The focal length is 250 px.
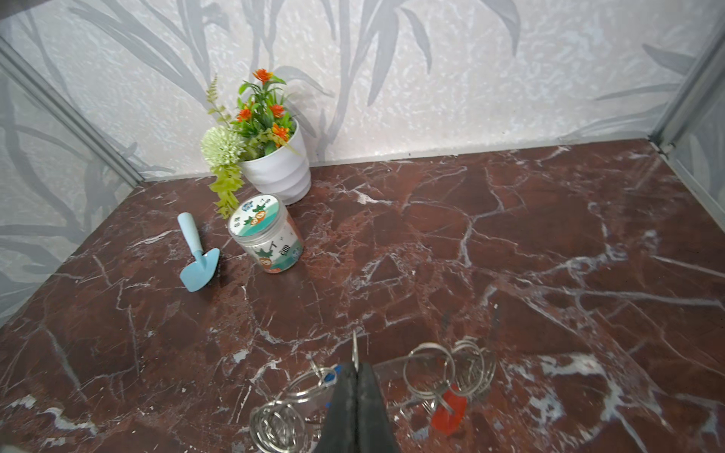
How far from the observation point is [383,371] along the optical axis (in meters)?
0.286

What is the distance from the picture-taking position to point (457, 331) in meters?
0.293

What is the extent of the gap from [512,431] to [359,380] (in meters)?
0.244

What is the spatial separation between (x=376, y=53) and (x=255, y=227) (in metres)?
0.331

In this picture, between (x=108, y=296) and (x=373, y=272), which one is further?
(x=108, y=296)

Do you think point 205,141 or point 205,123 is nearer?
point 205,141

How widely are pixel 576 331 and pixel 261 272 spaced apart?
0.410m

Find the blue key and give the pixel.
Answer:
[331,376]

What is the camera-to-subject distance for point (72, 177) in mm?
641

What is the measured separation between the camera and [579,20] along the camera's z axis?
1.148 feet

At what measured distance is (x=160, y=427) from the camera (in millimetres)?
306

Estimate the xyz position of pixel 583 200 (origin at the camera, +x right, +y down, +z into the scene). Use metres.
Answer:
(0.322, -0.037, 0.356)

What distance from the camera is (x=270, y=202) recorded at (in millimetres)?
377

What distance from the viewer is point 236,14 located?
1.381 feet

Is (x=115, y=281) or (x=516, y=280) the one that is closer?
(x=516, y=280)

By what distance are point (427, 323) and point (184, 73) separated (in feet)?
2.028

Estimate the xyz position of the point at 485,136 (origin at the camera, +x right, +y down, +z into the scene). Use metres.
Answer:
(0.255, -0.165, 0.491)

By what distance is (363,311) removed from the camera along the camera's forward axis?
334mm
